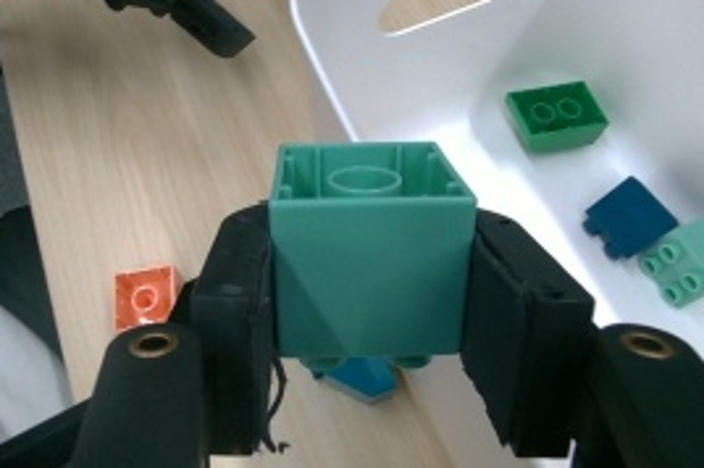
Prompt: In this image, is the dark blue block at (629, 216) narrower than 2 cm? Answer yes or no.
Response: No.

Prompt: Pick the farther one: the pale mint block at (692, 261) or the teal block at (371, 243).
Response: The pale mint block.

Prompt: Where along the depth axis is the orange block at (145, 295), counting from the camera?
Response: I'd estimate 29.2 cm.

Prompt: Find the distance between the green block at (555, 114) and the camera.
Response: Estimated at 31.6 cm.

